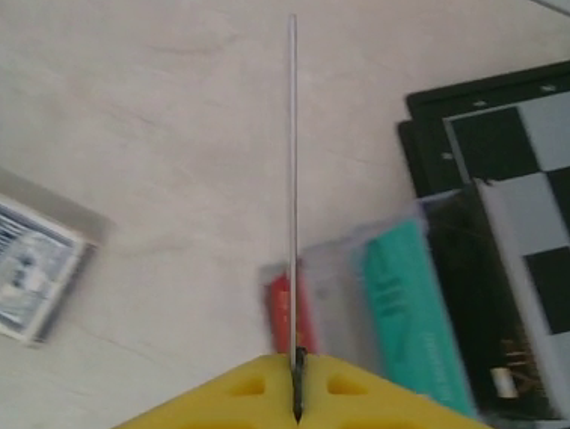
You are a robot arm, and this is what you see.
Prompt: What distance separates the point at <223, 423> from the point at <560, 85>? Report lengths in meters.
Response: A straight line from the point at <223, 423> to the point at <560, 85> would be 0.309 m long.

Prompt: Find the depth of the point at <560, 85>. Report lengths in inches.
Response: From the viewpoint of this photo, the point at <560, 85> is 12.6 in away.

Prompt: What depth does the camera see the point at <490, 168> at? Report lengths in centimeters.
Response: The point at <490, 168> lies at roughly 30.9 cm from the camera.

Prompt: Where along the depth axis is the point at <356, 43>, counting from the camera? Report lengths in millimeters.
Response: The distance between the lens and the point at <356, 43> is 379 mm.

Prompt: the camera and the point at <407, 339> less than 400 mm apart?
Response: Yes.

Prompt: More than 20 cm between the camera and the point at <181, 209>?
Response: Yes.

